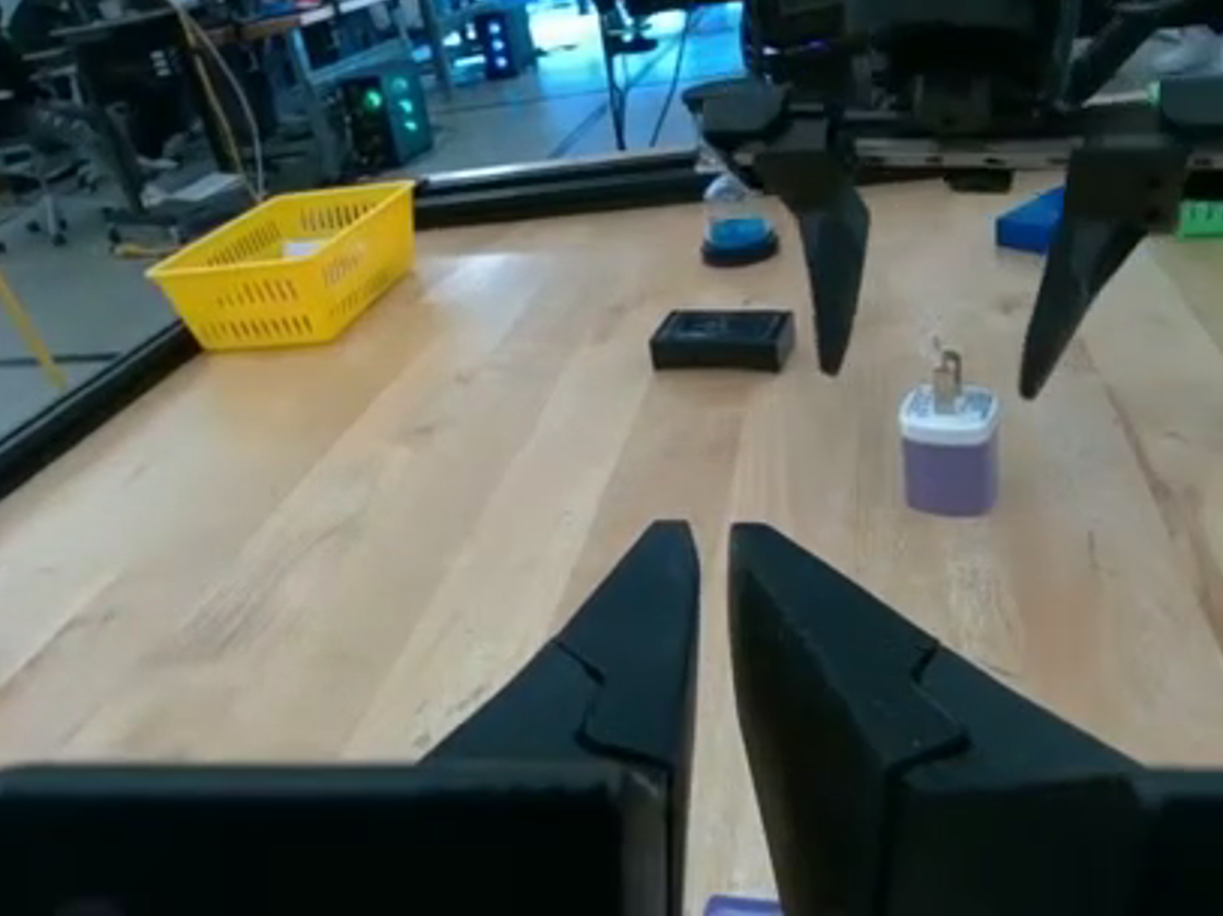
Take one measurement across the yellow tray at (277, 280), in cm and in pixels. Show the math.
Actual size ≈ 15.5 cm
Edges: (162, 287), (412, 255)
Size in the image = √((412 - 162)² + (287 - 255)²) = 252 px
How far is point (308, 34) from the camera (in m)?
3.994
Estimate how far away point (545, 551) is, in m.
0.342
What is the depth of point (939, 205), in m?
0.590
